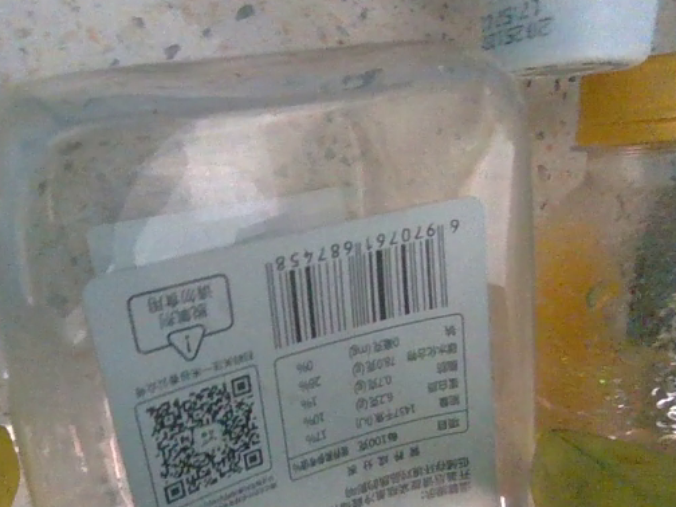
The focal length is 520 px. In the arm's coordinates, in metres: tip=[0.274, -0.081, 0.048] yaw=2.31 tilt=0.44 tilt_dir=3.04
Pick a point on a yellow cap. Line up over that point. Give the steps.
Yellow cap: pixel (640, 95)
Where the gripper would land: (220, 375)
Offset right in the picture ≈ 0.080 m
Offset up in the picture ≈ 0.065 m
Picture right, in the arm's axes = (cos(yaw), sin(yaw)) = (cos(2.31), sin(2.31)) = (-0.674, 0.739)
Picture up, in the arm's axes = (-sin(yaw), cos(yaw)) = (-0.739, -0.674)
Move = offset right × picture right + offset up × picture up = 0.080 × (-0.674, 0.739) + 0.065 × (-0.739, -0.674) = (-0.102, 0.015) m
New position = tip + move = (0.274, -0.081) + (-0.102, 0.015) = (0.172, -0.066) m
Distance to move = √((-0.102)² + 0.015²) = 0.103 m
Already lined up (within 0.02 m)? 0.103 ≥ 0.02, so no
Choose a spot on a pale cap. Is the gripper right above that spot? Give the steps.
Pale cap: pixel (572, 11)
Where the gripper would land: (220, 375)
Offset right in the picture ≈ 0.053 m
Offset up in the picture ≈ 0.077 m
Picture right, in the arm's axes = (cos(yaw), sin(yaw)) = (cos(2.31), sin(2.31)) = (-0.674, 0.739)
Picture up, in the arm's axes = (-sin(yaw), cos(yaw)) = (-0.739, -0.674)
Move = offset right × picture right + offset up × picture up = 0.053 × (-0.674, 0.739) + 0.077 × (-0.739, -0.674) = (-0.093, -0.013) m
New position = tip + move = (0.274, -0.081) + (-0.093, -0.013) = (0.181, -0.094) m
Distance to move = √((-0.093)² + (-0.013)²) = 0.094 m
Lined up (within 0.02 m)? 0.094 ≥ 0.02, so no
